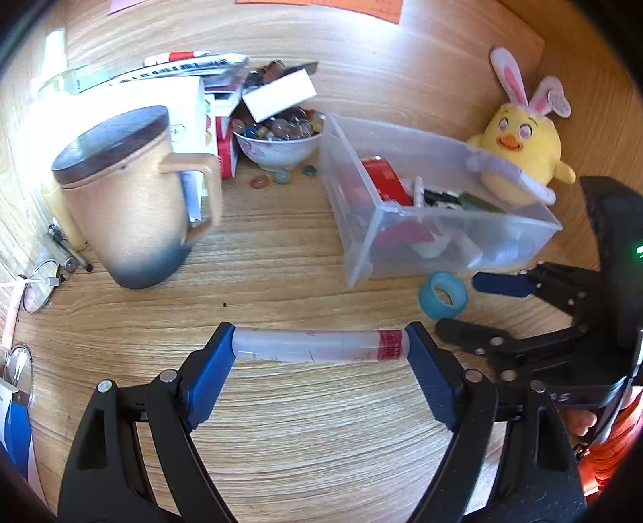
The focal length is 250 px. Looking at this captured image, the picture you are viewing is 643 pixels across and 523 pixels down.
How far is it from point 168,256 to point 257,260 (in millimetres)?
71

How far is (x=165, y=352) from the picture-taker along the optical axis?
13.2 cm

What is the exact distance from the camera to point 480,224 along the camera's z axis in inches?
6.00

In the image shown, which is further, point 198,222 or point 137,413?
point 198,222

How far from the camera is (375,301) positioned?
0.596ft

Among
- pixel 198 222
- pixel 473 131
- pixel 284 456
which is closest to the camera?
pixel 284 456

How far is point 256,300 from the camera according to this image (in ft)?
0.553

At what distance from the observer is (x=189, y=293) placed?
6.42 inches

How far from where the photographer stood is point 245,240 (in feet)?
0.668

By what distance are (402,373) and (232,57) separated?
285 mm

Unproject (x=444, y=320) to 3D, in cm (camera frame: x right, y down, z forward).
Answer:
(8.3, 4.1, 14.8)

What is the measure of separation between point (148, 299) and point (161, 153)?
0.352 feet

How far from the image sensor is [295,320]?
0.537 ft

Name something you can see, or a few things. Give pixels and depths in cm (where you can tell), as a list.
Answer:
- red label (390, 345): 10.4 cm
- tan lidded mug (133, 201): 10.7 cm
- bin (362, 246): 15.1 cm
- yellow chick plush (523, 149)
- tape roll (443, 295)

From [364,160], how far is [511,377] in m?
0.240

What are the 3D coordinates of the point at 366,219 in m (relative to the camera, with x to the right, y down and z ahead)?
(0.027, -0.024, 0.143)

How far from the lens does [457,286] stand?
17.9cm
